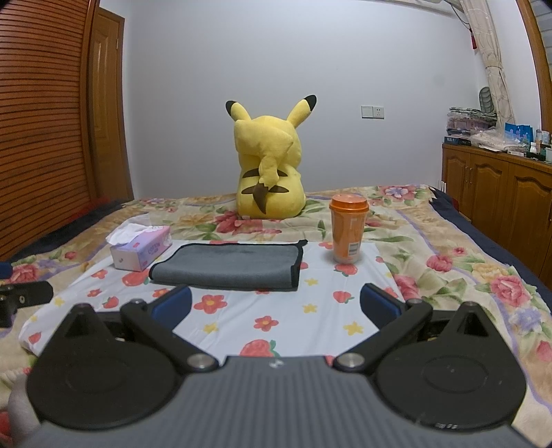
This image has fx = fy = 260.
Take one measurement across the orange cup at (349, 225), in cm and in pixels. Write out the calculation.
Real size ≈ 14.2 cm
Edges: (349, 194), (349, 263)
Size in pixels = 263 - 194 = 69 px
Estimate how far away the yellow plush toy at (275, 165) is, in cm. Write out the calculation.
Real size ≈ 34.9 cm
Edges: (272, 116), (279, 219)
Size in pixels = sqrt((279 - 272)^2 + (219 - 116)^2) = 103 px
Distance from the camera = focal length * real size / size in pixels = 260 * 34.9 / 103 = 88.1 cm
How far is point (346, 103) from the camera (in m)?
1.592
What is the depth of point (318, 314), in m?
0.370
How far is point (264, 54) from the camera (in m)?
1.510
